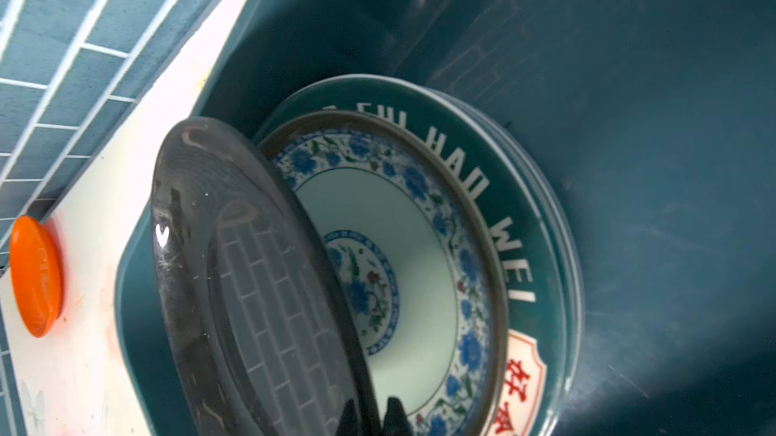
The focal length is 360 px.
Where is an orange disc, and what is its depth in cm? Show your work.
Position in the image: (34, 253)
Opposite edges: (28, 216), (44, 334)
Apparent size = sqrt((44 - 28)^2 + (334 - 216)^2) = 119 px
Real size ≈ 14.6 cm
Distance = focal length * real size / apparent size = 360 * 14.6 / 119 = 44.2 cm
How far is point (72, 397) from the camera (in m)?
0.47
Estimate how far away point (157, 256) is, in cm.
17.7
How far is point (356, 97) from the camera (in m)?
0.15
